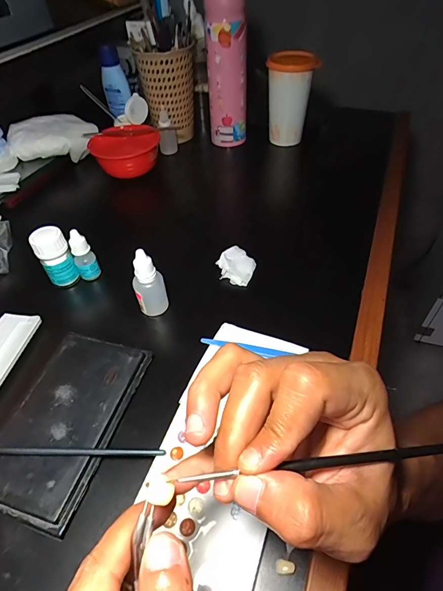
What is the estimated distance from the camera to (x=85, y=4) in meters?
0.596

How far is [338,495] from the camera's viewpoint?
5.81 inches

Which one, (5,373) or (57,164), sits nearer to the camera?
(5,373)

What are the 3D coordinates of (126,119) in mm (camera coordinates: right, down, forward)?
(-154, -286, 590)

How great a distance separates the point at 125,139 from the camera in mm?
559

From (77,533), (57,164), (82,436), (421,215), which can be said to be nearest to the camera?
(77,533)

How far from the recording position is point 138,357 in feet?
1.106

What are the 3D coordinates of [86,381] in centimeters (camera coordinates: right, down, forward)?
(-11.9, 7.6, 32.0)

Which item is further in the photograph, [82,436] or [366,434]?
[82,436]

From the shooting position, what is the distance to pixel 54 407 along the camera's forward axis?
0.306 m

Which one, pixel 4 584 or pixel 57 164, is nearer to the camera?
pixel 4 584

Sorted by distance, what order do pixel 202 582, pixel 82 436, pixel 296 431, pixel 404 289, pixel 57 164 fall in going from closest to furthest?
pixel 296 431 < pixel 202 582 < pixel 82 436 < pixel 57 164 < pixel 404 289

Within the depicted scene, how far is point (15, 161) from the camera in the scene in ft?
1.852

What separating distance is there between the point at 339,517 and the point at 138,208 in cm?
64.4

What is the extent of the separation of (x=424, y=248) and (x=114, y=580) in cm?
138.4

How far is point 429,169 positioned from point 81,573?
1142 mm

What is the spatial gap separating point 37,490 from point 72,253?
0.234m

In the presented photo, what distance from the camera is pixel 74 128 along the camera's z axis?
1.875 feet

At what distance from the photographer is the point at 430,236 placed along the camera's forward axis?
48.09 inches

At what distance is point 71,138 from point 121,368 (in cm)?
41.2

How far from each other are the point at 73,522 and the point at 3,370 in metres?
0.159

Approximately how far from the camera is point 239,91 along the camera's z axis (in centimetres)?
56.1

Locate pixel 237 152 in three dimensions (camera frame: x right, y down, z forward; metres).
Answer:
(0.031, -0.277, 0.701)
